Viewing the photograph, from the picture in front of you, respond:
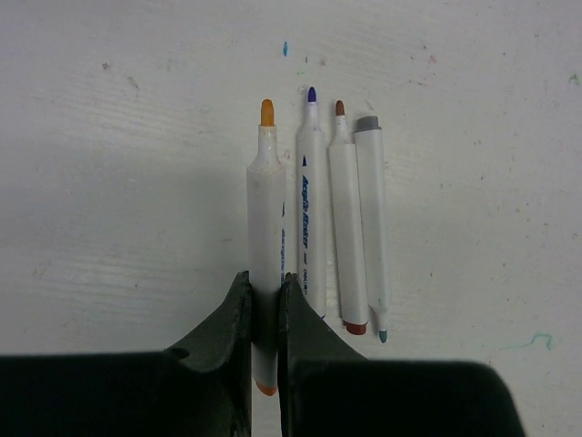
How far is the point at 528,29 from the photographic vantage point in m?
0.182

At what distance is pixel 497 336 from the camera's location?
198mm

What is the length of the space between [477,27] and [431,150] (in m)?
0.066

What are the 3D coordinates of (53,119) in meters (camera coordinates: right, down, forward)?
(-0.103, -0.043, 0.148)

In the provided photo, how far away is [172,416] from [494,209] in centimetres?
19.2

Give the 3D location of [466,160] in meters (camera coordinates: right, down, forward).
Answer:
(0.089, -0.031, 0.183)

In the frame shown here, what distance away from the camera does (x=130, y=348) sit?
0.534 ft

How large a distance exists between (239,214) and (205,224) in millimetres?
16

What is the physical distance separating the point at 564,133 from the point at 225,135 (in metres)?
0.182

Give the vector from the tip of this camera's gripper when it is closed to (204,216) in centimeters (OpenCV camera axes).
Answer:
(-3.4, -2.7, 1.4)

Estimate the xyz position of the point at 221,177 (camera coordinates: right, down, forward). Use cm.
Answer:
(-3.4, -2.0, 16.2)

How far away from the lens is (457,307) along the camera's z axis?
7.54 inches

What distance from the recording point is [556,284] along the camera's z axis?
0.201 m

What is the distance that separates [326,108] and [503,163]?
10.1cm

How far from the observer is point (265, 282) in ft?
0.394

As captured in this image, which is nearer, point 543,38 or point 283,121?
point 283,121

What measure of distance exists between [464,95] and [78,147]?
18.4cm

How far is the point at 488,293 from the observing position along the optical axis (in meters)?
0.194

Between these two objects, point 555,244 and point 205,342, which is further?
point 555,244

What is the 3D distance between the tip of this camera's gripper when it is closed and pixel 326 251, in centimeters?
3.2

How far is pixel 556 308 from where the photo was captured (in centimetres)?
20.3

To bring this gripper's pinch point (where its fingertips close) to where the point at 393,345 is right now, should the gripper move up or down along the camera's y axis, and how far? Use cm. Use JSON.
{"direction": "down", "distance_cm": 4.1}

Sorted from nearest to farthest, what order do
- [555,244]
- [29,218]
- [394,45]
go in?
[29,218] < [394,45] < [555,244]

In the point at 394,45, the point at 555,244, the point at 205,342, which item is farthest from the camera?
the point at 555,244

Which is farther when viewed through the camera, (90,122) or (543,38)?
(543,38)

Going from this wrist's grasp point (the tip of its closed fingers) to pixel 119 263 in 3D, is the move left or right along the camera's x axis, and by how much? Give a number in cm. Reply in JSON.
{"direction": "left", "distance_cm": 7.1}

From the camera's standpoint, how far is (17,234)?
0.491 ft
